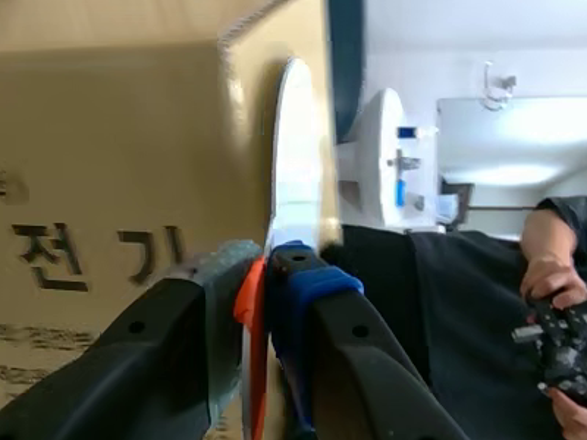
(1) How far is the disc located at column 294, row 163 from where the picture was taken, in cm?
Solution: approx. 13.3 cm
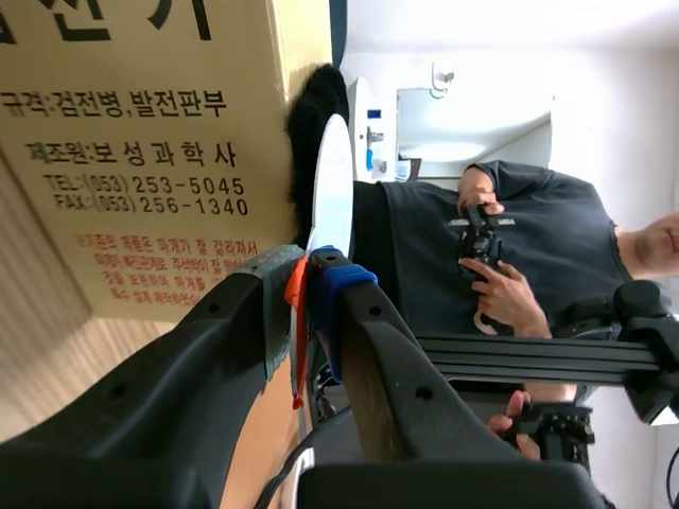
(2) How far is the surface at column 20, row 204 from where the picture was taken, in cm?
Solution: approx. 14.5 cm
